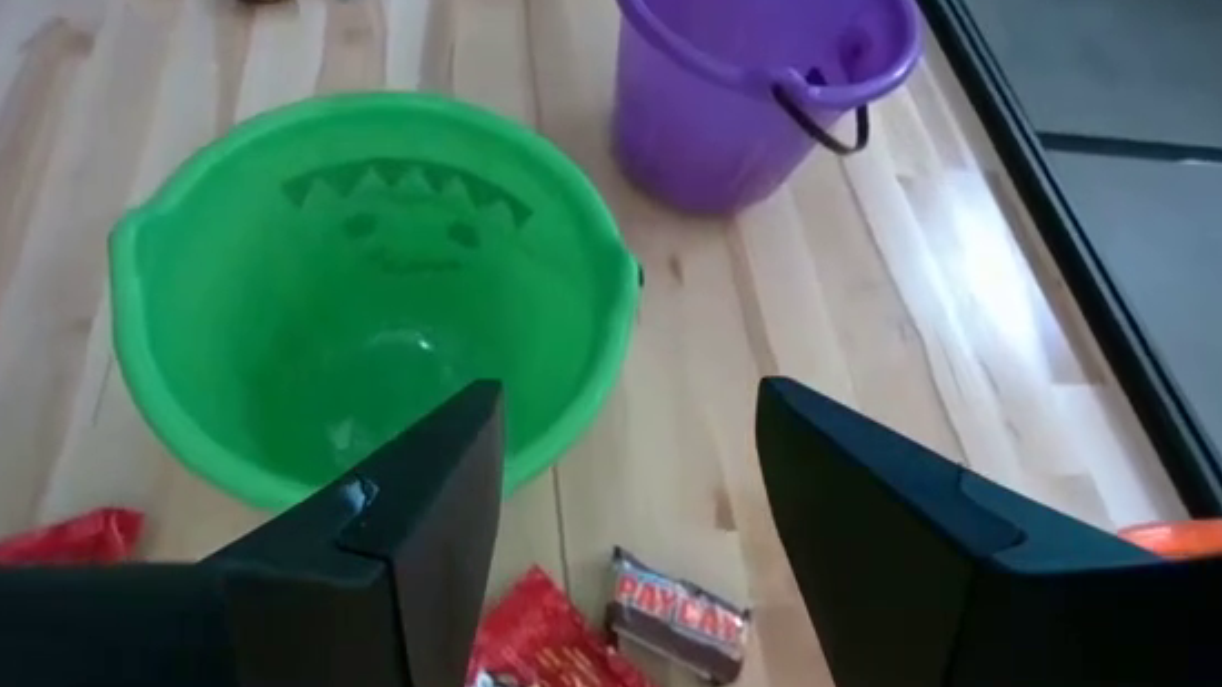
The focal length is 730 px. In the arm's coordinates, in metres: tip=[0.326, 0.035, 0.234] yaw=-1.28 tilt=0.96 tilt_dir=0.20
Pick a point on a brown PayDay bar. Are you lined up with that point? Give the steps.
Brown PayDay bar: pixel (669, 616)
Spot straight below the gripper: (533, 653)
Gap right in the picture ≈ 0.056 m
Gap up in the picture ≈ 0.013 m
Picture right, in the arm's axes = (cos(yaw), sin(yaw)) = (cos(-1.28), sin(-1.28)) = (0.287, -0.958)
Picture up, in the arm's axes = (-sin(yaw), cos(yaw)) = (0.958, 0.287)
Move = gap right × picture right + gap up × picture up = 0.056 × (0.287, -0.958) + 0.013 × (0.958, 0.287) = (0.029, -0.050) m
Target = tip + move = (0.326, 0.035) + (0.029, -0.050) = (0.355, -0.015) m
Distance to move = √(0.029² + (-0.050)²) = 0.058 m
Lined up (within 0.02 m)? 0.058 ≥ 0.02, so no
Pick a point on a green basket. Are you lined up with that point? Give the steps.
Green basket: pixel (369, 261)
Spot straight below the gripper: (533, 653)
Gap right in the picture ≈ -0.087 m
Gap up in the picture ≈ 0.160 m
Picture right, in the arm's axes = (cos(yaw), sin(yaw)) = (cos(-1.28), sin(-1.28)) = (0.287, -0.958)
Picture up, in the arm's axes = (-sin(yaw), cos(yaw)) = (0.958, 0.287)
Move = gap right × picture right + gap up × picture up = -0.087 × (0.287, -0.958) + 0.160 × (0.958, 0.287) = (0.128, 0.129) m
Target = tip + move = (0.326, 0.035) + (0.128, 0.129) = (0.454, 0.164) m
Distance to move = √(0.128² + 0.129²) = 0.182 m
Lined up (within 0.02 m)? 0.182 ≥ 0.02, so no
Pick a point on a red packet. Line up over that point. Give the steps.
Red packet: pixel (92, 539)
Spot straight below the gripper: (533, 653)
Gap right in the picture ≈ -0.181 m
Gap up in the picture ≈ 0.036 m
Picture right, in the arm's axes = (cos(yaw), sin(yaw)) = (cos(-1.28), sin(-1.28)) = (0.287, -0.958)
Picture up, in the arm's axes = (-sin(yaw), cos(yaw)) = (0.958, 0.287)
Move = gap right × picture right + gap up × picture up = -0.181 × (0.287, -0.958) + 0.036 × (0.958, 0.287) = (-0.017, 0.184) m
Target = tip + move = (0.326, 0.035) + (-0.017, 0.184) = (0.309, 0.219) m
Distance to move = √((-0.017)² + 0.184²) = 0.185 m
Lined up before the move (within 0.02 m)? 0.185 ≥ 0.02, so no
